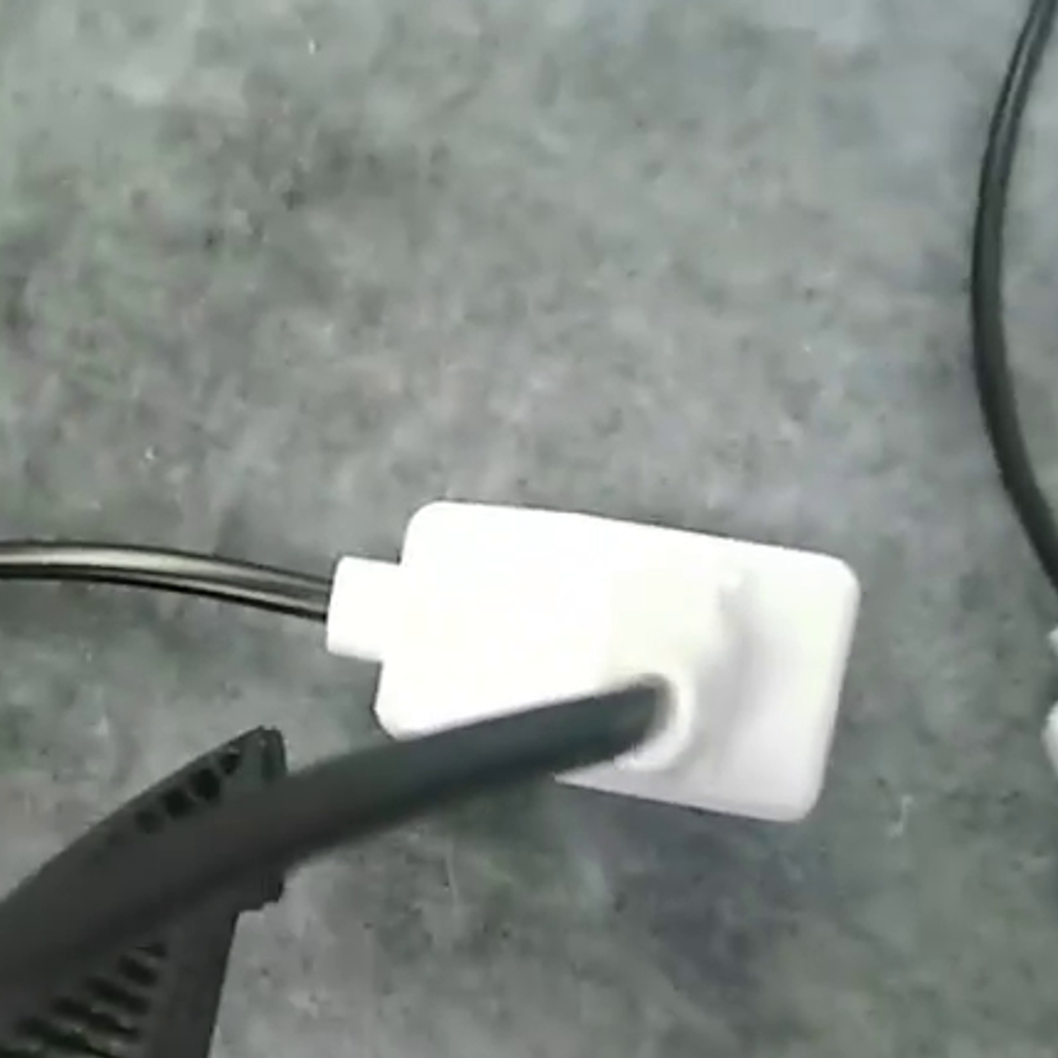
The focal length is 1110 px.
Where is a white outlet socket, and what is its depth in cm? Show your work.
Location: (620, 647)
Edge pixels: (332, 604), (837, 695)
Apparent size = √((837 − 332)² + (695 − 604)²) = 513 px
Actual size ≈ 5.6 cm
Distance = focal length × actual size / apparent size = 1110 × 5.6 / 513 = 12.1 cm
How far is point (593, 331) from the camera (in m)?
0.144
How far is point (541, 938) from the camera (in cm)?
13.9
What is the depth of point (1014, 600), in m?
0.142
